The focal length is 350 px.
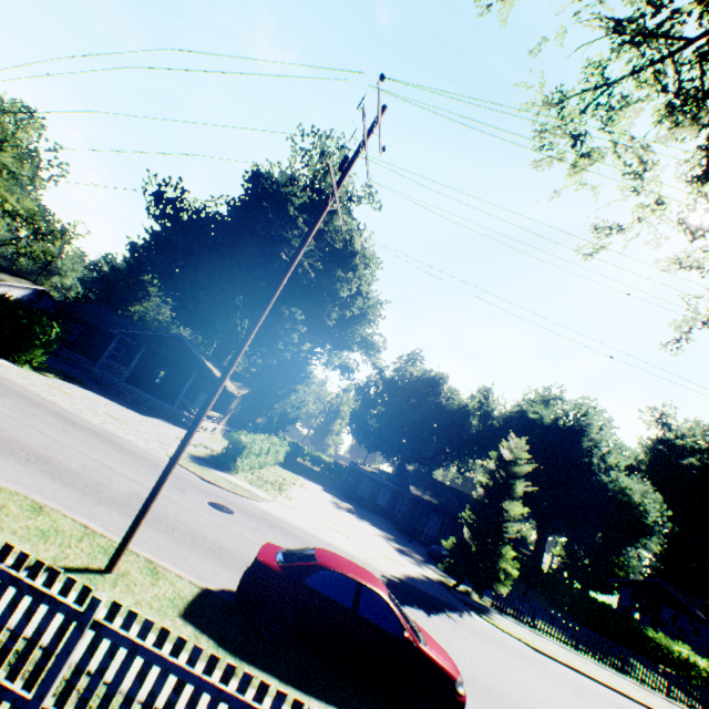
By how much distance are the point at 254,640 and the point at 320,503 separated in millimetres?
19841

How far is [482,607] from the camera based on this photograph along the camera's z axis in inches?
692

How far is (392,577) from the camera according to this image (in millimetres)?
15250

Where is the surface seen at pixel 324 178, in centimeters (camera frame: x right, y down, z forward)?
(-305, -1755, 3544)

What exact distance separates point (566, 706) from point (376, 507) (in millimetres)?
25869

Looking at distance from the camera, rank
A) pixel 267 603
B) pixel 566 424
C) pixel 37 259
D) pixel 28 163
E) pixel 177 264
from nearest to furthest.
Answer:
pixel 267 603, pixel 177 264, pixel 566 424, pixel 37 259, pixel 28 163

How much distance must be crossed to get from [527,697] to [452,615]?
14.2 feet

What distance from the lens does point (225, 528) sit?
1130cm

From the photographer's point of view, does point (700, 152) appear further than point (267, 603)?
Yes

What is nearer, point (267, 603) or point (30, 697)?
point (30, 697)

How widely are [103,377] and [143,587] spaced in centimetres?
2925

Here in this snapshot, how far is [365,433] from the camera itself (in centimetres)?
5881

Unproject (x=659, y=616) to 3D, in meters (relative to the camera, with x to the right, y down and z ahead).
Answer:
(30.83, 26.47, 35.81)

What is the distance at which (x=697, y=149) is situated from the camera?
10.4 m

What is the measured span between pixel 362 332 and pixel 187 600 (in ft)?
147

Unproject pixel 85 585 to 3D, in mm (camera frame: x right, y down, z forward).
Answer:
(-2849, 2450, 3760)

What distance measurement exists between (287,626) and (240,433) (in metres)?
15.1

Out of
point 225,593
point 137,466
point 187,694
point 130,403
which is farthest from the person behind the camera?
point 130,403

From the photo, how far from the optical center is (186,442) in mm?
6824

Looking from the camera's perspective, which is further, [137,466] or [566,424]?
[566,424]

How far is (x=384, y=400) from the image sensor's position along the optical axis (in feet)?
196

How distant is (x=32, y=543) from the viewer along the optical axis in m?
6.01

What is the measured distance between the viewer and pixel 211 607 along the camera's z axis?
668cm
